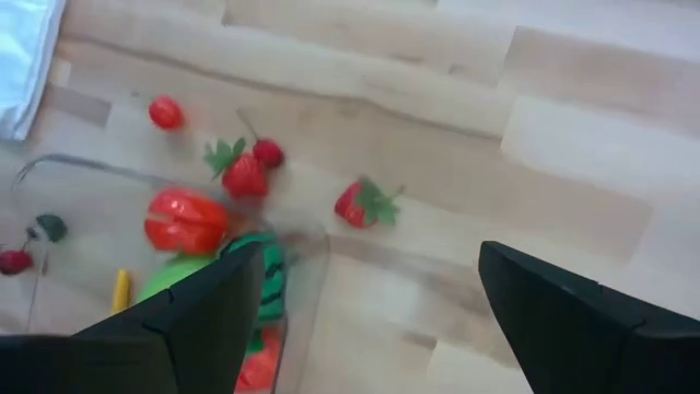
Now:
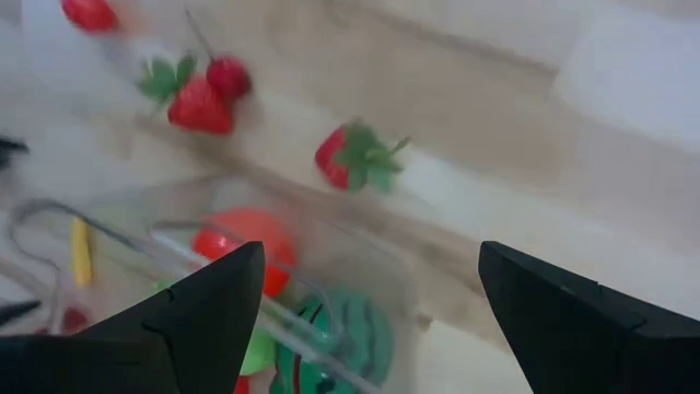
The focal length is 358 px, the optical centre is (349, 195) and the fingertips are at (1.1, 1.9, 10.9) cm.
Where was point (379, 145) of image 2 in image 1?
[383, 193]
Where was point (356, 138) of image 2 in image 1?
[367, 187]
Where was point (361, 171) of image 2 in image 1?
[372, 211]
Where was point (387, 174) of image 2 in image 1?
[391, 213]
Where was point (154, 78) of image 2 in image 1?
[217, 154]
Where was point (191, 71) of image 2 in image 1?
[242, 151]
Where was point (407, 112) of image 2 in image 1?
[401, 169]
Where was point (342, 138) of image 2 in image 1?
[358, 187]
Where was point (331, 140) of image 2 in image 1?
[350, 190]
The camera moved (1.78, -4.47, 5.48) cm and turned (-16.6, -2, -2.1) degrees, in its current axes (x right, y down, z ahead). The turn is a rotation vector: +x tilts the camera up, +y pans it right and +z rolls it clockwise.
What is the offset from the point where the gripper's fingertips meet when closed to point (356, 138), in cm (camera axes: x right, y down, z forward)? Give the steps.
Same point in image 1: (367, 187)
Lens distortion: small
With the camera's turn undone = (367, 187) rotated by (16.6, 2, 2.1) degrees = (383, 80)
Shift in y = 80 - 138 = -58 px
Pixels from centre = 80 - 195 = -115 px
Depth = (focal length * move down - pixels from centre * move ahead) / shift = (358 * (-4.47) - (-115) * 5.48) / (-58) = (-1600.26 - (-630.2)) / (-58) = -970.06 / (-58) = 16.7 cm
Right of the camera = (x - centre x) * depth / focal length = (356 - 349) * 16.7 / 358 = 0.3 cm
Down from the camera = (y - centre y) * depth / focal length = (138 - 195) * 16.7 / 358 = -2.7 cm
From the fingertips = (right, down, depth) - fingertips = (0.3, -2.7, 16.7) - (1.1, 1.9, 10.9) = (-0.8, -4.6, 5.8) cm
Would the fingertips close on that exact spot? no
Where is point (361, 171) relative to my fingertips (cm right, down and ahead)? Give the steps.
Same point in image 1: (372, 211)
Lens distortion: small
With the camera's turn undone = (372, 211) rotated by (16.6, 2, 2.1) degrees = (387, 106)
Shift in y = 106 - 171 = -65 px
Pixels from centre = 106 - 195 = -89 px
Depth = (focal length * move down - pixels from centre * move ahead) / shift = (358 * (-4.47) - (-89) * 5.48) / (-65) = (-1600.26 - (-487.72)) / (-65) = -1112.54 / (-65) = 17.1 cm
Right of the camera = (x - centre x) * depth / focal length = (361 - 349) * 17.1 / 358 = 0.6 cm
Down from the camera = (y - centre y) * depth / focal length = (171 - 195) * 17.1 / 358 = -1.1 cm
From the fingertips = (right, down, depth) - fingertips = (0.6, -1.1, 17.1) - (1.1, 1.9, 10.9) = (-0.5, -3.0, 6.2) cm
Would the fingertips close on that exact spot? no
